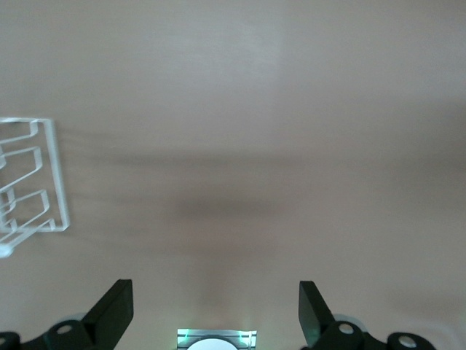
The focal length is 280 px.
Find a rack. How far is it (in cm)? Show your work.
Pixel: (33, 200)
Endpoints: (34, 118), (34, 232)
Span in the image = 232 - 118 = 114 px
True span ≈ 23.4 cm
Distance from the camera = focal length * true span / span in the image = 280 * 23.4 / 114 = 57.5 cm
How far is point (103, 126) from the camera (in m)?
0.544
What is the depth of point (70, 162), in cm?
56.2
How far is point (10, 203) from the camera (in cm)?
57.0
